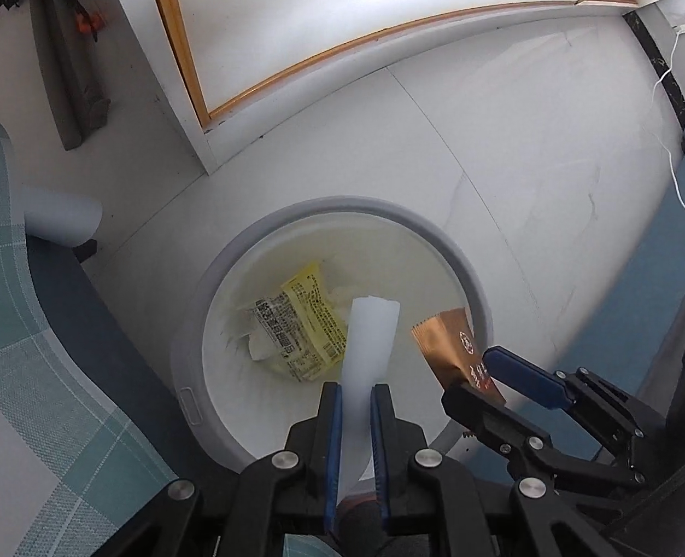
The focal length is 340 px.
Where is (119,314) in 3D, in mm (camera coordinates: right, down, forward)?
(-284, 39, 360)

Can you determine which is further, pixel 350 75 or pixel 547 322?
pixel 547 322

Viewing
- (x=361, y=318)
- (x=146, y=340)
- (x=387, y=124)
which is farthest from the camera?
(x=387, y=124)

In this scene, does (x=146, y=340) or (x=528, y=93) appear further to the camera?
(x=528, y=93)

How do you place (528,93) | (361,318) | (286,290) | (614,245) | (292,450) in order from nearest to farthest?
(292,450) → (361,318) → (286,290) → (528,93) → (614,245)

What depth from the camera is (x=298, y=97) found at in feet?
1.137

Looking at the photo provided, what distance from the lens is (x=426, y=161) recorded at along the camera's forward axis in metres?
0.445

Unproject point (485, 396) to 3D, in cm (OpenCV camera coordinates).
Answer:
(5.9, 4.7, 12.3)

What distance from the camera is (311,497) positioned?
0.067 metres

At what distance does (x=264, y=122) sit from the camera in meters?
0.353

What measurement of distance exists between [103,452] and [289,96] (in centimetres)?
35.3

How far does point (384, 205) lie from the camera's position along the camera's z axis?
19.8 centimetres

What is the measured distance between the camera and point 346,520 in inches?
10.47

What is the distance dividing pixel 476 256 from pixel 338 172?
0.231 metres

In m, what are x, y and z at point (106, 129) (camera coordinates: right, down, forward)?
(-0.316, -0.209, 0.339)

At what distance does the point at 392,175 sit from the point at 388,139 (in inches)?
2.05

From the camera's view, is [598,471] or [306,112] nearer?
[598,471]

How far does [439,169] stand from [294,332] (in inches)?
11.92

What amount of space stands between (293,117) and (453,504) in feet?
1.438

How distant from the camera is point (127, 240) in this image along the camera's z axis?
14.10 inches

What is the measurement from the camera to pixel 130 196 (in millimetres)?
356

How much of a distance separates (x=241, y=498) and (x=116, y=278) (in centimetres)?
39.8

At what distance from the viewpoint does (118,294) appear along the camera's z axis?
358 mm
